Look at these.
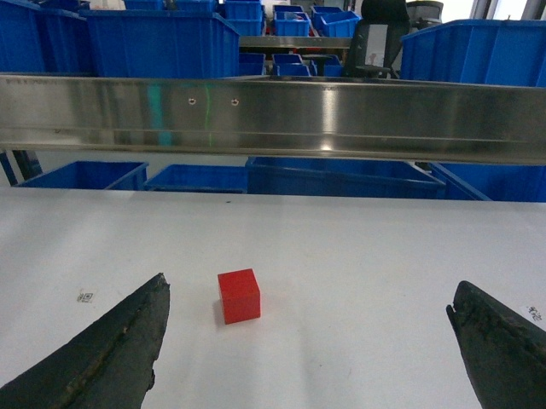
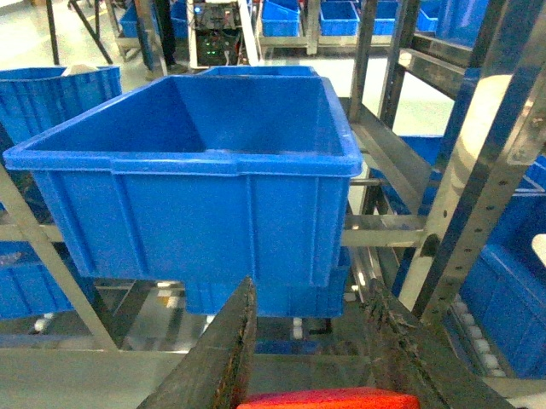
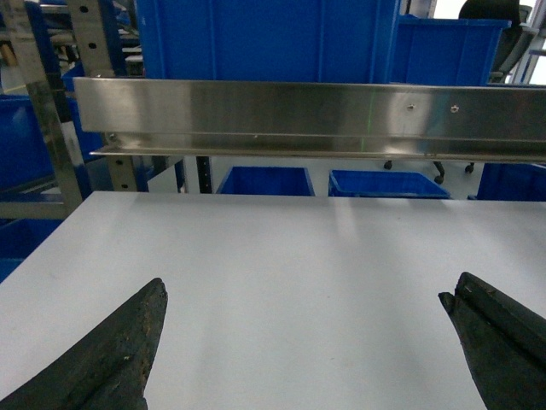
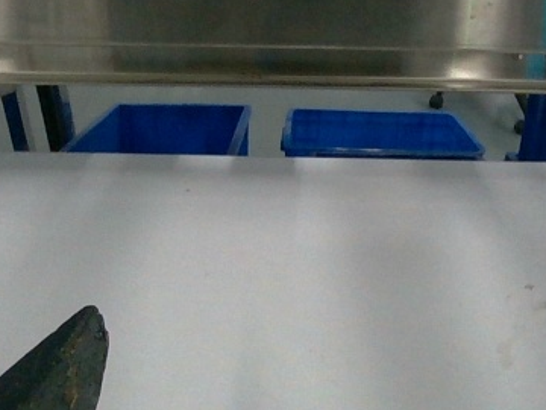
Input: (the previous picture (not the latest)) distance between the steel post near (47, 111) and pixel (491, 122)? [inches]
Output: The distance is about 26.7 inches.
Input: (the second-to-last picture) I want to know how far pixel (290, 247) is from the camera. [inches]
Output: It's roughly 17.3 inches from the lens.
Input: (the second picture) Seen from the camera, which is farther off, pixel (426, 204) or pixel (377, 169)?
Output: Pixel (377, 169), by depth.
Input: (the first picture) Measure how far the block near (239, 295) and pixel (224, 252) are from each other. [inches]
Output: That's roughly 4.5 inches.
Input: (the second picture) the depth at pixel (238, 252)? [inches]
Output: 15.1 inches.
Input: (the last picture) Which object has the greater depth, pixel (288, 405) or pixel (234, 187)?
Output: That's pixel (234, 187).
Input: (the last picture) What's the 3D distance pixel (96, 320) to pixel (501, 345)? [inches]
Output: roughly 12.4 inches
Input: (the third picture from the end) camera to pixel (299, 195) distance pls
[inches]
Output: I'd estimate 13.4 inches.
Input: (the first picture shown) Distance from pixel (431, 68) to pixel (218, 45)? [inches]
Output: It comes to 24.8 inches.
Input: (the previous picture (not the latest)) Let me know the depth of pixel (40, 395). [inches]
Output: Somewhere near 2.4 inches.
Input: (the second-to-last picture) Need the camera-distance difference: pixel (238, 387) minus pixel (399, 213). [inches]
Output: Depth difference is -9.3 inches.
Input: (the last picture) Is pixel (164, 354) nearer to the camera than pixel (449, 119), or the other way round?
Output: Pixel (164, 354).
